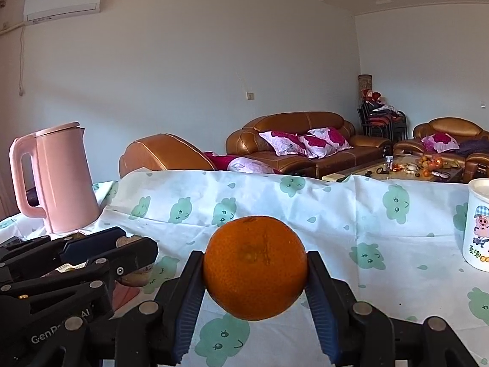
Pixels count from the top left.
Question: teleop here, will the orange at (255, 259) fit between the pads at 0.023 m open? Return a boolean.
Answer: False

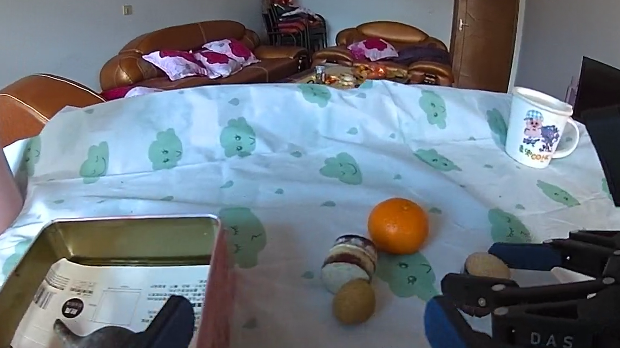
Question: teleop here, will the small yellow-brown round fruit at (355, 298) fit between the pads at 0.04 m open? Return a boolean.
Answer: True

